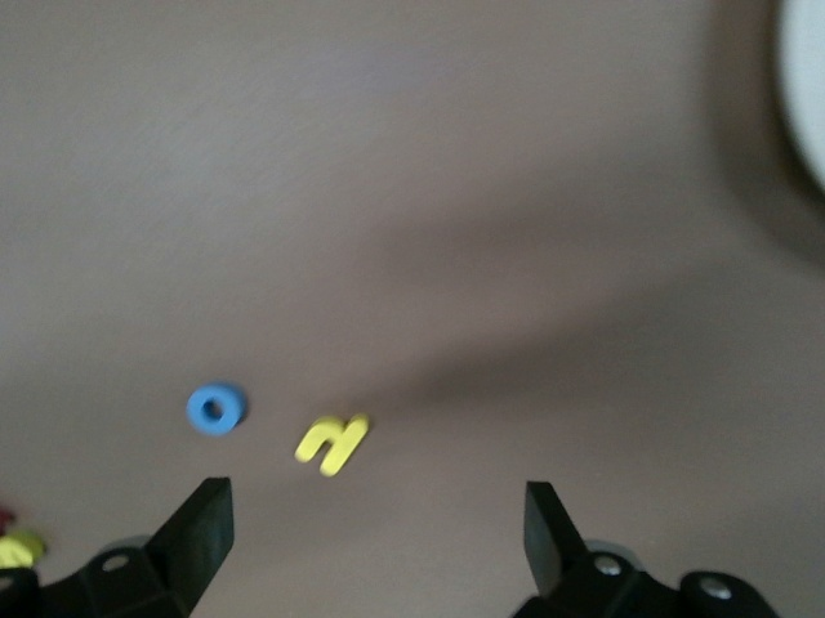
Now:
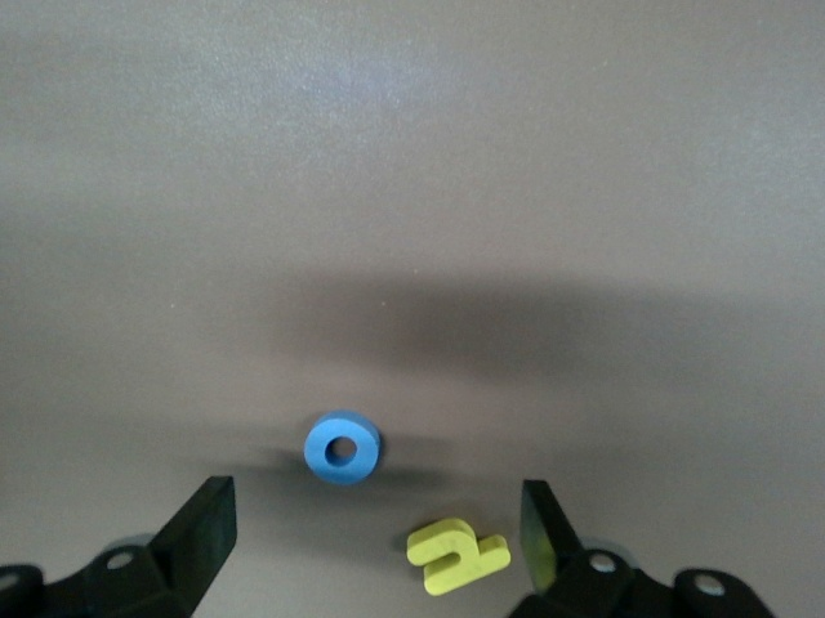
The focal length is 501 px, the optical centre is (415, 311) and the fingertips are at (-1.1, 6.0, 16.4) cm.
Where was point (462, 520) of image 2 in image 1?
[326, 416]
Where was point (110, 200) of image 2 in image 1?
out of view
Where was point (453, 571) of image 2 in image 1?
[332, 453]
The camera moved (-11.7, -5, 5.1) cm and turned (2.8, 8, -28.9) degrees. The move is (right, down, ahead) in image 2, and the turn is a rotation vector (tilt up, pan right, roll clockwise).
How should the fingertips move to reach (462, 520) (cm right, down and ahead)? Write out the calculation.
In image 1: (326, 416)
Lens distortion: small
With the camera's turn undone = (326, 416) rotated by (-2.8, -8, 28.9) degrees = (205, 369)
Parallax in x = 205 - 462 = -257 px
Pixels from centre = 205 - 415 = -210 px
Depth = (focal length × move right - pixels from centre × move ahead) / parallax = (501 × (-11.7) - (-210) × 5.1) / (-257) = (-5861.7 - (-1071)) / (-257) = -4790.7 / (-257) = 18.6 cm
Right of the camera = (x - centre x) × depth / focal length = (462 - 415) × 18.6 / 501 = 1.7 cm
Down from the camera = (y - centre y) × depth / focal length = (520 - 311) × 18.6 / 501 = 7.8 cm
Offset = (right, down, depth) - fingertips = (1.7, 7.8, 18.6) - (-1.1, 6.0, 16.4) = (2.8, 1.8, 2.2) cm
Would closing now pinch that exact spot? no
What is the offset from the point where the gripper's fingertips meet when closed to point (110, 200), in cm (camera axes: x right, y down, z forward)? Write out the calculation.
In image 1: out of view, so can't triangulate
Estimated depth ≈ 15.9 cm
Right of the camera = (x - centre x) × depth / focal length = (110 - 415) × 15.9 / 501 = -9.7 cm
Down from the camera = (y - centre y) × depth / focal length = (200 - 311) × 15.9 / 501 = -3.5 cm
Offset = (right, down, depth) - fingertips = (-9.7, -3.5, 15.9) - (-1.1, 6.0, 16.4) = (-8.6, -9.5, -0.5) cm
Would closing now pinch that exact spot? no
